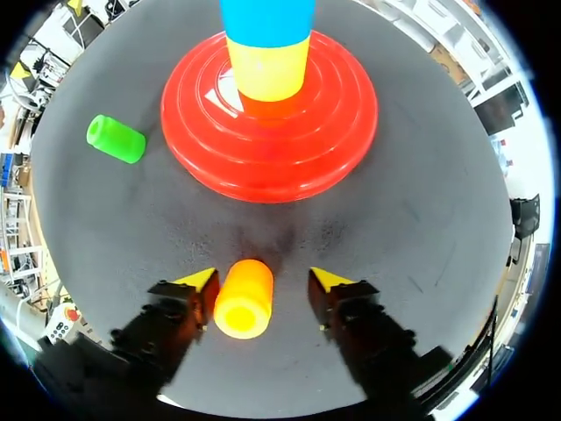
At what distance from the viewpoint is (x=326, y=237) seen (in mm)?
121

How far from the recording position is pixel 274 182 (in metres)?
0.10

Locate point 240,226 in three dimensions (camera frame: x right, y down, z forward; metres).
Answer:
(-0.020, 0.015, 0.123)

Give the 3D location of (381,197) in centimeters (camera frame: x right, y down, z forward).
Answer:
(8.4, -0.5, 12.2)

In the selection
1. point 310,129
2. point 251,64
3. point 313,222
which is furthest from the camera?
point 313,222

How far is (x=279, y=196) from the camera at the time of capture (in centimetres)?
10.9

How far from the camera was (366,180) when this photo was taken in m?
0.12

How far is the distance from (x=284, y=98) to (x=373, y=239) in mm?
115

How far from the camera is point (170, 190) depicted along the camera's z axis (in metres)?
0.12

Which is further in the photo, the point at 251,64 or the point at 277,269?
the point at 277,269

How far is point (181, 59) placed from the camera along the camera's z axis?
0.427 feet

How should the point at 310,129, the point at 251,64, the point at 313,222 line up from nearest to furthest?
1. the point at 251,64
2. the point at 310,129
3. the point at 313,222

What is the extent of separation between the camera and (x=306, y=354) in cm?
11.5

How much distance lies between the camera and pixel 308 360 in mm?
115

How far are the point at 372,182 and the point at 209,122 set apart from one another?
12.0 cm

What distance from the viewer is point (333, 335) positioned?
0.207ft

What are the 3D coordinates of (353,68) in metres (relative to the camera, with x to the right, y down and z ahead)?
(0.064, -0.105, 0.103)

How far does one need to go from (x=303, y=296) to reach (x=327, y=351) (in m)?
0.06

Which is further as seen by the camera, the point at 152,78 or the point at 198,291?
the point at 152,78

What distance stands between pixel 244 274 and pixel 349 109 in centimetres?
12.1

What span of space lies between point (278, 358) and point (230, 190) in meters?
0.14

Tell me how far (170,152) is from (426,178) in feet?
0.72
